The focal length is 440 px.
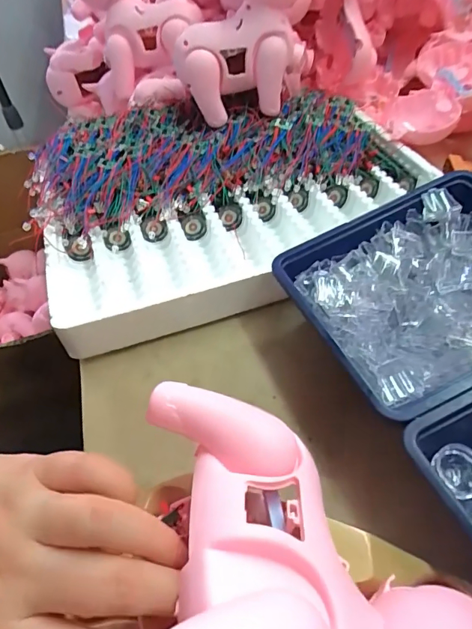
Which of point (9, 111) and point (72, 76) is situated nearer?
point (72, 76)

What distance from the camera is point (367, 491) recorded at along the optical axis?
256 mm

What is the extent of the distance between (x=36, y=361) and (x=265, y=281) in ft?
0.866

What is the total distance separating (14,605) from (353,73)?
53.0 cm

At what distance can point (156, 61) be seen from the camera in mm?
523

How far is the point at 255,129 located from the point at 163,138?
9.1 cm

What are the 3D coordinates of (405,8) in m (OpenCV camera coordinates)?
(0.220, -0.396, 0.573)

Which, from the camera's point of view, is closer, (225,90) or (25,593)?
(25,593)

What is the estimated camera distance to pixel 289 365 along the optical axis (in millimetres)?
321

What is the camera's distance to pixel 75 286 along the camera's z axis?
0.363 metres

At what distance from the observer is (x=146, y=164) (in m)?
0.411

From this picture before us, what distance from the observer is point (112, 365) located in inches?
12.80

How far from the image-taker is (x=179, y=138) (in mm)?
434

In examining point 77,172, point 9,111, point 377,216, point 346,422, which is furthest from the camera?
point 9,111

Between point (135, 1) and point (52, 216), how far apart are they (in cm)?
30.0

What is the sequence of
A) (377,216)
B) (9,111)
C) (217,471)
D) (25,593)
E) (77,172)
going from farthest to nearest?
(9,111), (77,172), (377,216), (217,471), (25,593)

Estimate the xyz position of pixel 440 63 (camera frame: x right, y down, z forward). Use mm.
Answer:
(231, -284, 500)

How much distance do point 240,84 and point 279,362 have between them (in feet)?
0.949

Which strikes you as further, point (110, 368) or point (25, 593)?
point (110, 368)

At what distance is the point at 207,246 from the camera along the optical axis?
384 millimetres

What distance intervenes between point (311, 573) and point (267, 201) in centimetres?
31.0

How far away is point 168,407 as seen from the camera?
19.0 cm

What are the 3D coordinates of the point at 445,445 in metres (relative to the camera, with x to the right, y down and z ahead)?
(0.107, 0.067, 0.226)
